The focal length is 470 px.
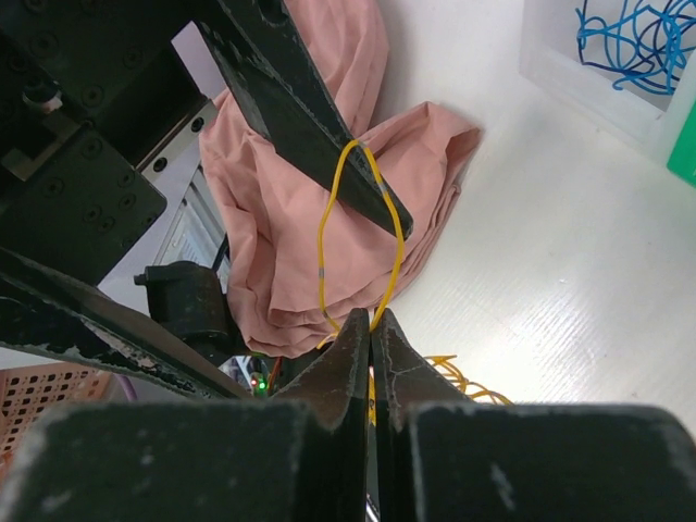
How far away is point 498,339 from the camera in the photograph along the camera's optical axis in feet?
1.100

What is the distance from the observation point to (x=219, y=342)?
16.48 inches

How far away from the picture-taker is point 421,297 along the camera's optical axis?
0.389m

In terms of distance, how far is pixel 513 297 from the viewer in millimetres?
331

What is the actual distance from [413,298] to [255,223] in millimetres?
197

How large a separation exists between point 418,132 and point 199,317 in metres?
0.244

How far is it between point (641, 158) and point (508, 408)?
312 millimetres

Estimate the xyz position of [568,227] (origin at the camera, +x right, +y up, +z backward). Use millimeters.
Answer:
(150, 23, -310)

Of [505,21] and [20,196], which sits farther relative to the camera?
[505,21]

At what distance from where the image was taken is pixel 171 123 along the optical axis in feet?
0.556

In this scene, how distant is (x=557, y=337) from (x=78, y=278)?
0.901 ft

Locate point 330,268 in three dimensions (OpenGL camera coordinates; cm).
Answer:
(-1.6, -0.7, -44.0)

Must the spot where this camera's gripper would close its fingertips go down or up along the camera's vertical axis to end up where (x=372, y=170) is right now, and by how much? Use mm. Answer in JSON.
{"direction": "up", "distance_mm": 45}

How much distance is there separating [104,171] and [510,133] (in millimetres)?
293

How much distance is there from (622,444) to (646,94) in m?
0.304

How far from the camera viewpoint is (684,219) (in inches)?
10.32

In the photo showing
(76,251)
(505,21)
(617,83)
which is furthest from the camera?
(505,21)

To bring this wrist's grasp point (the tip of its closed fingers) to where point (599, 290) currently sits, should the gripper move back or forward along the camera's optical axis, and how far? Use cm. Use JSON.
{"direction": "forward", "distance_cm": 14.1}

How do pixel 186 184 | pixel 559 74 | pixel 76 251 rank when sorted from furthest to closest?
pixel 186 184, pixel 559 74, pixel 76 251

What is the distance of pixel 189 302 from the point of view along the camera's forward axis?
40.9 centimetres

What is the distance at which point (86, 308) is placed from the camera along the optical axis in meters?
0.117

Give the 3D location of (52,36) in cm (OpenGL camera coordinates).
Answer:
(-6.8, 5.2, -11.2)

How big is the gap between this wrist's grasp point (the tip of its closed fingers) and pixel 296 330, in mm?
329

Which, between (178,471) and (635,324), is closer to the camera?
(178,471)

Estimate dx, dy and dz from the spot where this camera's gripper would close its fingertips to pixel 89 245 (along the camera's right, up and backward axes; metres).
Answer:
(-0.090, 0.022, -0.006)

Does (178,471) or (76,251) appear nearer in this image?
(178,471)

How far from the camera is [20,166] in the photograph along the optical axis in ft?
0.430
